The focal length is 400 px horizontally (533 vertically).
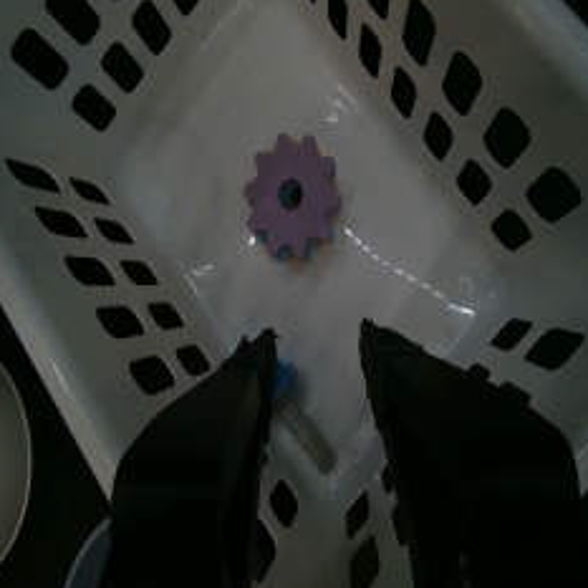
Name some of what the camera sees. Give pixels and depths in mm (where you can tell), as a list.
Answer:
- purple gear [291,190]: 230 mm
- small blue screw [283,374]

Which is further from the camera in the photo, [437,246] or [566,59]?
[437,246]

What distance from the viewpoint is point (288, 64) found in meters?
0.25

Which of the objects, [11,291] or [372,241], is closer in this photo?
[11,291]

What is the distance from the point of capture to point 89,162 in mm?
245

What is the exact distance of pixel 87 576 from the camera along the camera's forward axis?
21.8cm

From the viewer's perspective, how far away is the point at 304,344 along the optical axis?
0.23 m

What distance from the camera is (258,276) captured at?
0.24 metres

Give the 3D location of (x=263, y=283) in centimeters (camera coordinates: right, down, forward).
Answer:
(-1.8, -0.5, 24.0)

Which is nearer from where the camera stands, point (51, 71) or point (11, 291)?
point (11, 291)

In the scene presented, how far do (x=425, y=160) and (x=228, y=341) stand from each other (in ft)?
0.46

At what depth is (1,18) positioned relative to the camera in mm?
181

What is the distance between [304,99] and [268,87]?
0.02 metres

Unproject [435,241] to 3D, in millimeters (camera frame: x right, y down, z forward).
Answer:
(80, -22, 223)

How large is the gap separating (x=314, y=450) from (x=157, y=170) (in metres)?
0.17

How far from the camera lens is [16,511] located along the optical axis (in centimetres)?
25.9

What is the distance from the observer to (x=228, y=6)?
253 mm
